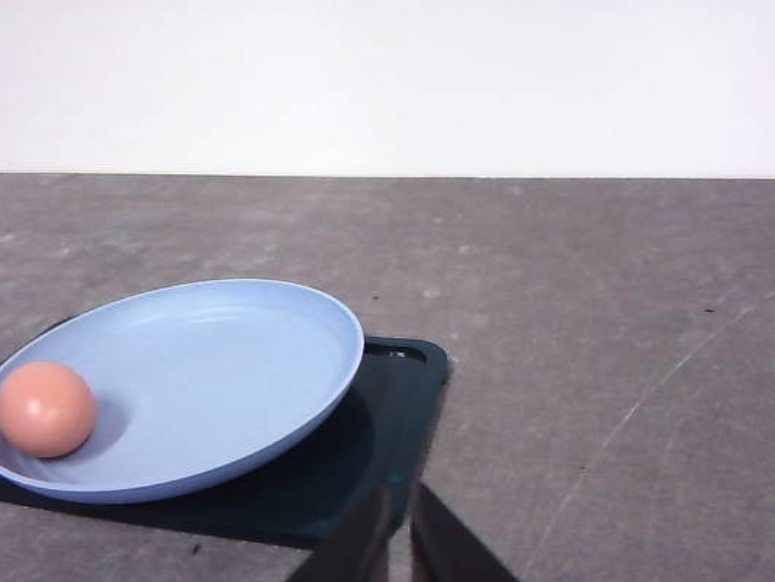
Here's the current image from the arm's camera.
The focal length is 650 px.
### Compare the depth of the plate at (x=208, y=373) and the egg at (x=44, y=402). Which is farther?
Between the plate at (x=208, y=373) and the egg at (x=44, y=402), the greater distance from the camera belongs to the plate.

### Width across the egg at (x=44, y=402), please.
The width of the egg at (x=44, y=402) is 2.0 in.

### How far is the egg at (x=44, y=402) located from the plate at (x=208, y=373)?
The actual distance between the egg at (x=44, y=402) and the plate at (x=208, y=373) is close to 3.7 in.

